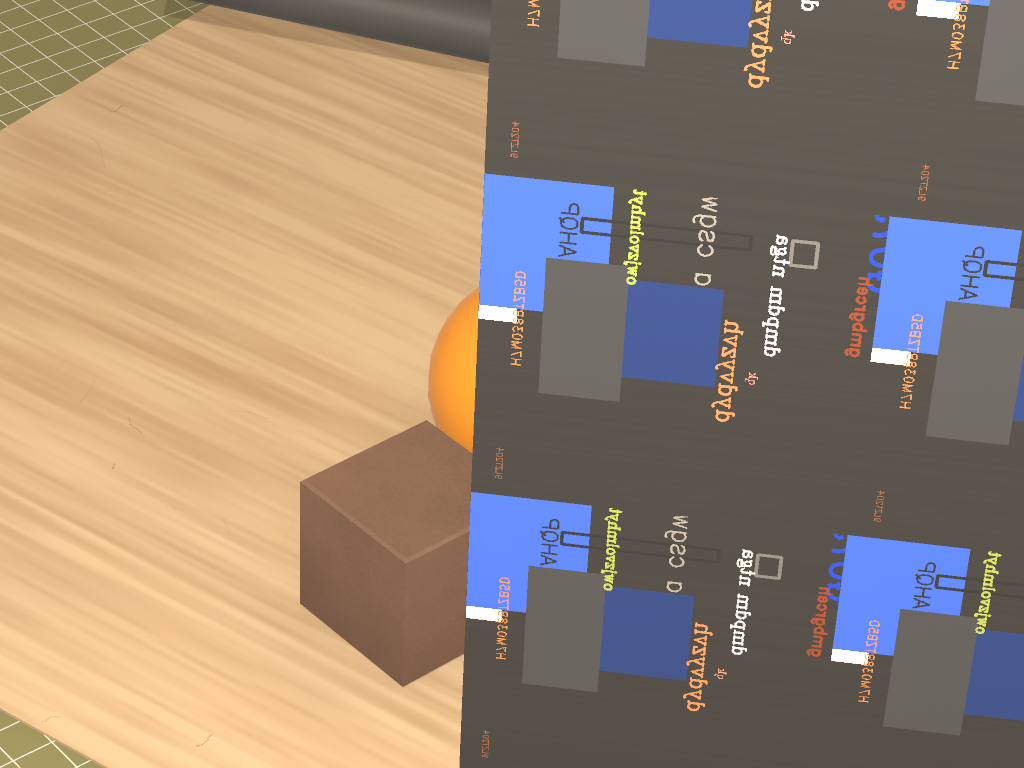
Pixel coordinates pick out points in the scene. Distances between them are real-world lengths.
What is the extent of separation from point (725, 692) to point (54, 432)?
0.29 meters

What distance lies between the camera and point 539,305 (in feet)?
2.14

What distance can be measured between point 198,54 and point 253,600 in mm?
293

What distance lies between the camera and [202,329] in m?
0.97

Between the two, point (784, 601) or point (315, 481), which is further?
point (315, 481)

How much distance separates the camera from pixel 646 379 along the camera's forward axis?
0.66 meters

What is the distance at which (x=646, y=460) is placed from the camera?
2.207 ft

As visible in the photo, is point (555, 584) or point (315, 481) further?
point (315, 481)

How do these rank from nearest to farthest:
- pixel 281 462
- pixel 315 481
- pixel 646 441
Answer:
pixel 646 441
pixel 315 481
pixel 281 462

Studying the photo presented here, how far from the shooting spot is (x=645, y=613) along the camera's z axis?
697 millimetres

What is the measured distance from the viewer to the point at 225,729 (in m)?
0.83

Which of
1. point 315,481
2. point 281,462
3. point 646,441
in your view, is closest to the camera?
point 646,441

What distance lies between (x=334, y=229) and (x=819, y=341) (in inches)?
15.28

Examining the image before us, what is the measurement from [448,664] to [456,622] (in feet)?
0.04

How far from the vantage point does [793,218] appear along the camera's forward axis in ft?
2.08

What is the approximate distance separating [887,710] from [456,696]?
0.17 meters

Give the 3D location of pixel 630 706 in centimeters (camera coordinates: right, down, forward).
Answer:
(2.7, 7.2, 71.4)

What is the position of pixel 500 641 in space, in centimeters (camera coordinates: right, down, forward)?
(-0.3, 5.7, 70.7)

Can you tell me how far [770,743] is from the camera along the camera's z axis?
71.4 cm

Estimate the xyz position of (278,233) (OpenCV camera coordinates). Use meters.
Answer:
(-0.074, -0.048, 1.013)

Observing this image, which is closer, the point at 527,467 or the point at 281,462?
the point at 527,467

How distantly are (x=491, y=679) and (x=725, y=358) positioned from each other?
0.344ft

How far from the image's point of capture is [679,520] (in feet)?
2.23
